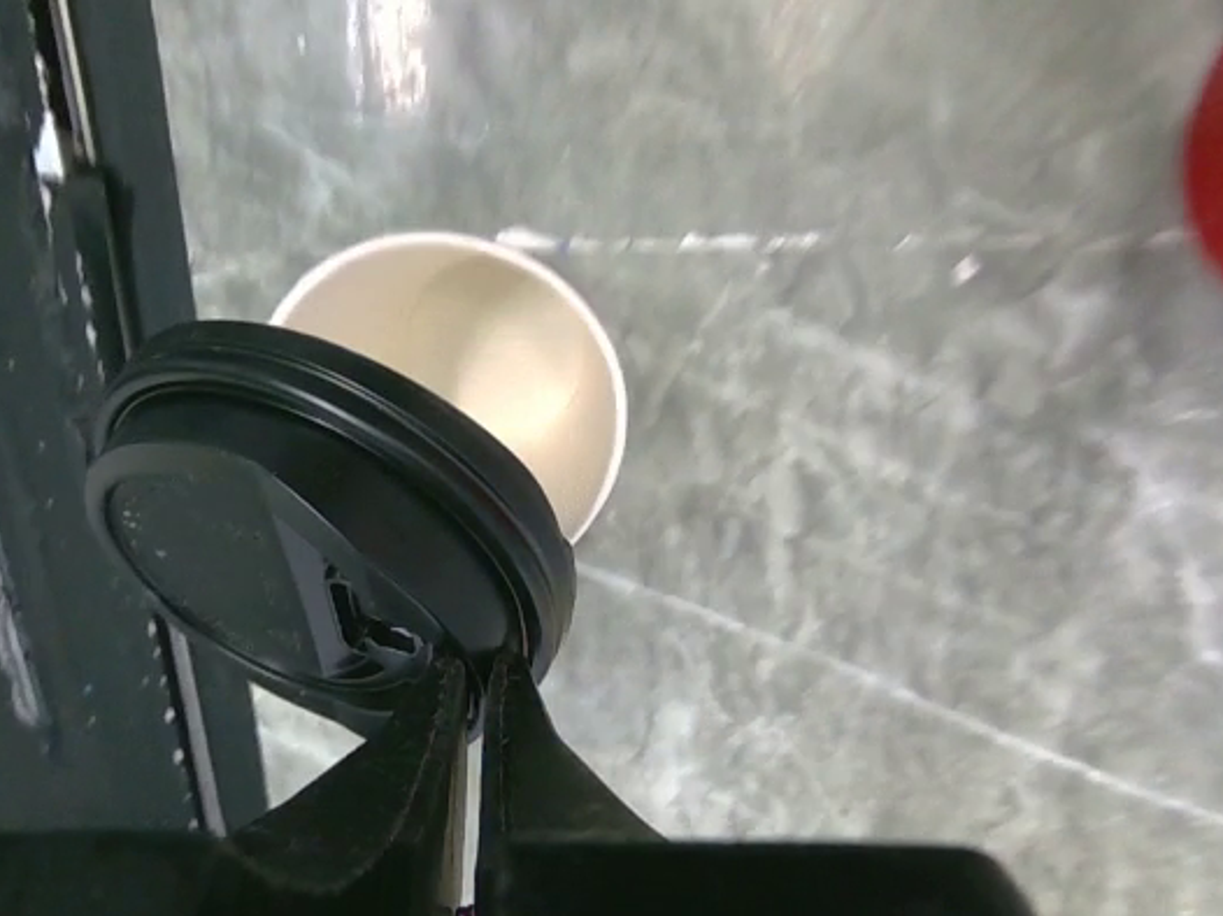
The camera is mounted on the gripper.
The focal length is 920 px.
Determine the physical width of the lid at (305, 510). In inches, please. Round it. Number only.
3

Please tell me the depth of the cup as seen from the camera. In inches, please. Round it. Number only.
12

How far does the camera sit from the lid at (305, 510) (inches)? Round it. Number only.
5

